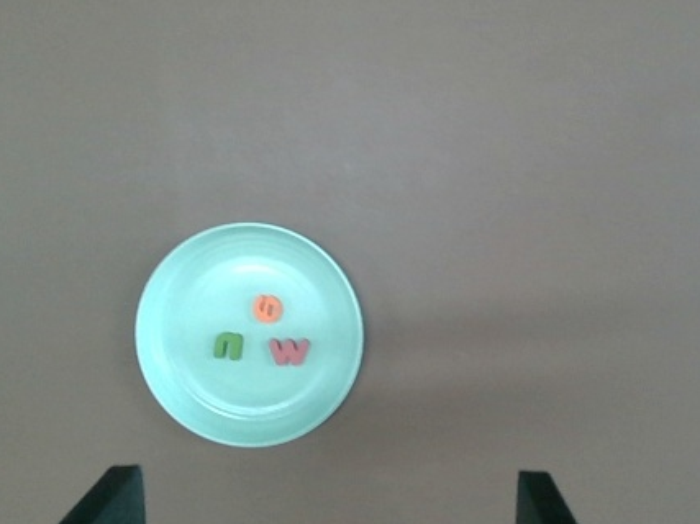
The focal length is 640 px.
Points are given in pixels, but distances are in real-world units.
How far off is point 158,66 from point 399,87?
218mm

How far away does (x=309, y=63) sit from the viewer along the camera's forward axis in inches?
22.45

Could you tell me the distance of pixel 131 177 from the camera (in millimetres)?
582

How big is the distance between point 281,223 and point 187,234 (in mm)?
86

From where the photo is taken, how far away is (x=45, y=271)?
0.589 m

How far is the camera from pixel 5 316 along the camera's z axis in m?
0.593

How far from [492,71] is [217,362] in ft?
1.194

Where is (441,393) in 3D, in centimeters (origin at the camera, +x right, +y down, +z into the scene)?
(8.5, 12.1, 58.4)

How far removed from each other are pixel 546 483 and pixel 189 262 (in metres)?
0.477

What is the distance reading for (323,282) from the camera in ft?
1.882

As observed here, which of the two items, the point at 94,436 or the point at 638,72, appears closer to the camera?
the point at 638,72

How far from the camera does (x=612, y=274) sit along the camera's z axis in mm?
573

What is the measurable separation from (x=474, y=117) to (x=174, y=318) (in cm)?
32.7

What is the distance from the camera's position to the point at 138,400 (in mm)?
594

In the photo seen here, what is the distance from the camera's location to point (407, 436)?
0.587 m

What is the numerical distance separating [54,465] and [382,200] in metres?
0.391

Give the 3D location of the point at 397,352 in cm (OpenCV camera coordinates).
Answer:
(4.4, 8.3, 58.3)

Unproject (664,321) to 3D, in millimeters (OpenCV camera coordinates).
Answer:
(291, 55, 574)

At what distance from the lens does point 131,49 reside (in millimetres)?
575
